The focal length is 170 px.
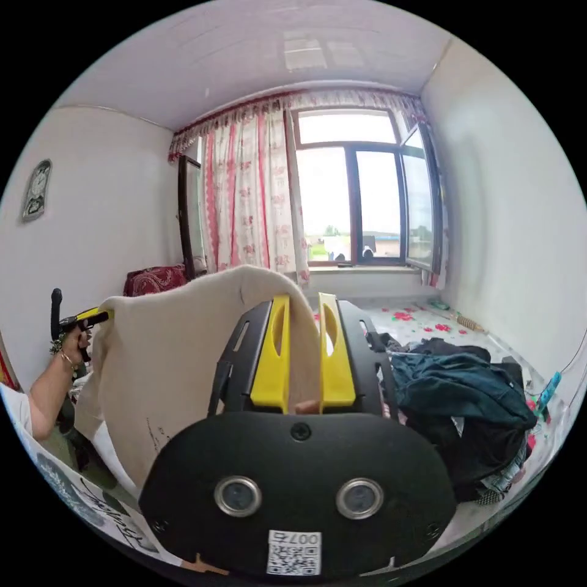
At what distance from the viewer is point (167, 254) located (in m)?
2.02

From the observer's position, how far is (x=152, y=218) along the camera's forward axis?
5.451 ft

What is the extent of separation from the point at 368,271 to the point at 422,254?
672 millimetres

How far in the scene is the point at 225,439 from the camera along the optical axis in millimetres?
41

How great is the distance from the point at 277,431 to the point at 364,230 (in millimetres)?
2320

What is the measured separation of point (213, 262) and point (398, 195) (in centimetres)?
255.4

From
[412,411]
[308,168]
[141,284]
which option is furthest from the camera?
[308,168]

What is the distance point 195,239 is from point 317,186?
5.582 ft

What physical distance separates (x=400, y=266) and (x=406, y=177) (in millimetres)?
1128

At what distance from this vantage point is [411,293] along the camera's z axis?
1.83 meters

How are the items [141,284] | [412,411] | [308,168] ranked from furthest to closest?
[308,168] → [141,284] → [412,411]

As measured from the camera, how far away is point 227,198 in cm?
179.8

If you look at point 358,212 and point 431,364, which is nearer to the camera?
point 431,364

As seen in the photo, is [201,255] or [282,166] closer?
[282,166]

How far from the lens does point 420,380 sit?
524 mm

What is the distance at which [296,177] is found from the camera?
1.64 metres

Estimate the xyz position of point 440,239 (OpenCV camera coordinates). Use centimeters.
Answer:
(138.0, -56.8, 120.3)

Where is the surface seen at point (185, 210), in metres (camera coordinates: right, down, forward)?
(-1.256, -1.039, 1.598)

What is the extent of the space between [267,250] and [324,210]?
86.1cm

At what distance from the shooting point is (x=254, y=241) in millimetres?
1925

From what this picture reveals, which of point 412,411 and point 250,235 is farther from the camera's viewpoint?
point 250,235

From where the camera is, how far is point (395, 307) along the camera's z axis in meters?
1.75

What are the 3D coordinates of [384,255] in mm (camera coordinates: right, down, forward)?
(1209, -583, 2051)
